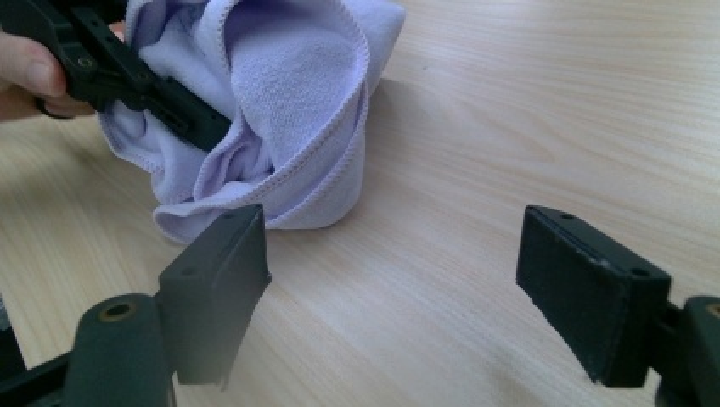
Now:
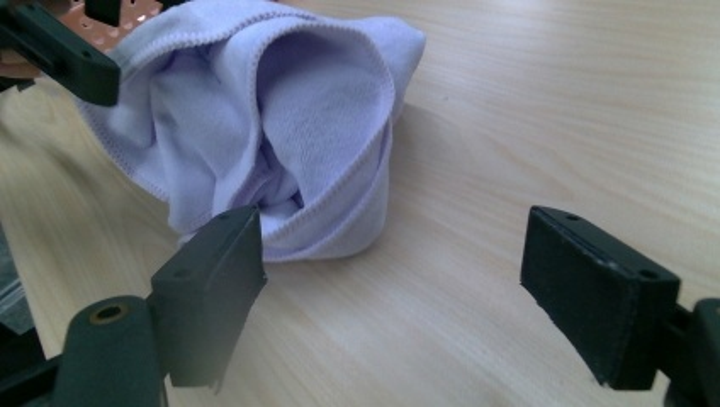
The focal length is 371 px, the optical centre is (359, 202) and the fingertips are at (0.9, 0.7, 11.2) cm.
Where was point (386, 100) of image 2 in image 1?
[361, 64]
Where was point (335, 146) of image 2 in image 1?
[307, 109]
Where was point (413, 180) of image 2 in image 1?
[392, 149]
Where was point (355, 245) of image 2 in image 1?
[329, 214]
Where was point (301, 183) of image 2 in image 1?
[271, 147]
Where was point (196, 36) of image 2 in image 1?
out of view
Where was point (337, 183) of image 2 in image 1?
[308, 148]
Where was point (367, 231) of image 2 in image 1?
[342, 200]
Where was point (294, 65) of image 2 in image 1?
[265, 24]
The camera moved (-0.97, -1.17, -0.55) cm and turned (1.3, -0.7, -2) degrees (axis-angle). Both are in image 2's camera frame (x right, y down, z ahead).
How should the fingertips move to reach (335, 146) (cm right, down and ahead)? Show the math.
Match in image 1: (307, 109)
Lens distortion: small
Without the rotation = (307, 109) rotated by (-1.3, 0.7, 2) degrees = (315, 116)
Disparity in y = 116 - 146 = -30 px
Pixels from centre = 116 - 202 = -86 px
Depth = (focal length × move down - pixels from centre × move ahead) / disparity = (371 × (-1.17) - (-86) × (-0.55)) / (-30) = (-434.07 - 47.3) / (-30) = -481.37 / (-30) = 16.0 cm
Right of the camera = (x - centre x) × depth / focal length = (335 - 359) × 16.0 / 371 = -1.0 cm
Down from the camera = (y - centre y) × depth / focal length = (146 - 202) × 16.0 / 371 = -2.4 cm
From the fingertips = (right, down, depth) - fingertips = (-1.0, -2.4, 16.0) - (0.9, 0.7, 11.2) = (-1.9, -3.1, 4.8) cm
Would closing now pinch that exact spot? no
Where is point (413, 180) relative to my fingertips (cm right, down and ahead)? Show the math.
Match in image 1: (392, 149)
Lens distortion: small
Without the rotation = (392, 149) rotated by (-1.3, 0.7, 2) degrees = (398, 159)
Disparity in y = 159 - 180 = -21 px
Pixels from centre = 159 - 202 = -43 px
Depth = (focal length × move down - pixels from centre × move ahead) / disparity = (371 × (-1.17) - (-43) × (-0.55)) / (-21) = (-434.07 - 23.65) / (-21) = -457.72 / (-21) = 21.8 cm
Right of the camera = (x - centre x) × depth / focal length = (413 - 359) × 21.8 / 371 = 3.2 cm
Down from the camera = (y - centre y) × depth / focal length = (180 - 202) × 21.8 / 371 = -1.3 cm
From the fingertips = (right, down, depth) - fingertips = (3.2, -1.3, 21.8) - (0.9, 0.7, 11.2) = (2.3, -2.0, 10.6) cm
Would closing now pinch that exact spot? no
